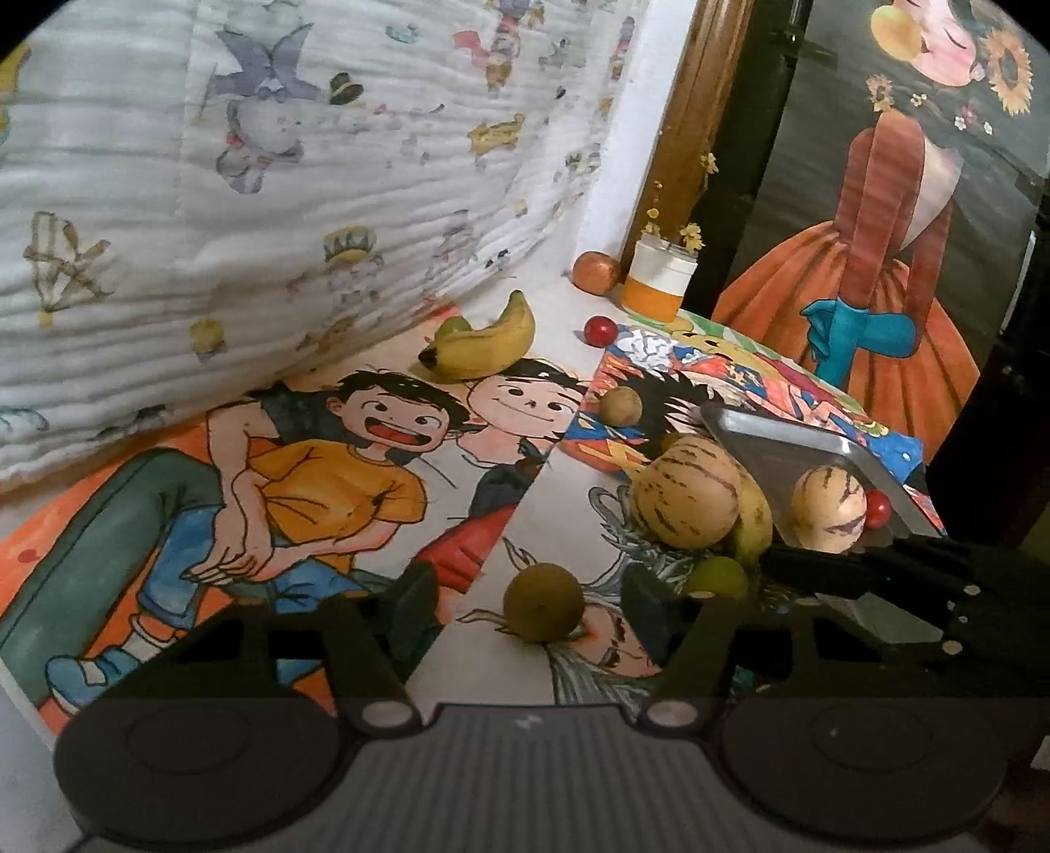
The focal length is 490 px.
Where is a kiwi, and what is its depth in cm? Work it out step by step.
Pixel: (545, 596)
Edge pixels: (503, 603), (584, 603)
Size in pixels = 584 - 503 = 81 px
Real size ≈ 2.7 cm
Depth = focal length * real size / size in pixels = 490 * 2.7 / 81 = 16.3 cm
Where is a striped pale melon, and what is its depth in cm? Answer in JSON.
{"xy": [687, 496], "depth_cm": 20.0}
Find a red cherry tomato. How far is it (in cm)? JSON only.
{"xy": [880, 510], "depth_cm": 28.7}
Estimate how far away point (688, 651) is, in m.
0.076
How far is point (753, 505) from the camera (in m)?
0.227
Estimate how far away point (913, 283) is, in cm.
67.3
